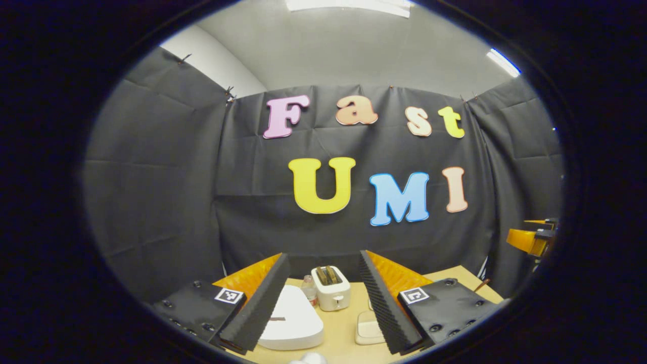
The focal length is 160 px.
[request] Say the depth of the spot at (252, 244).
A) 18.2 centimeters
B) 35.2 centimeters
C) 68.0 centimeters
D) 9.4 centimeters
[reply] C
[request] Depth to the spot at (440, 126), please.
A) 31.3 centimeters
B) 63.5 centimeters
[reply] B
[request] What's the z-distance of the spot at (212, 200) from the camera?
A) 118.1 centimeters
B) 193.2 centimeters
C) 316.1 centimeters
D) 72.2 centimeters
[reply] D
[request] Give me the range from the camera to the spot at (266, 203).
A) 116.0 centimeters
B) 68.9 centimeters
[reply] B
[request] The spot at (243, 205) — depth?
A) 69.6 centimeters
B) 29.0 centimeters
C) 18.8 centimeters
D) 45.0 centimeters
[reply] A
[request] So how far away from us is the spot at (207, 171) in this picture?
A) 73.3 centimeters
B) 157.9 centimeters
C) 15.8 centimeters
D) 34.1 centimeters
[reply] A
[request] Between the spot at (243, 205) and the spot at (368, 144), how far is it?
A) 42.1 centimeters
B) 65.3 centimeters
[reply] B
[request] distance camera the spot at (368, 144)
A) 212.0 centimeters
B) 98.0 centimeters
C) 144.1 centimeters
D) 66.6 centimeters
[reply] D
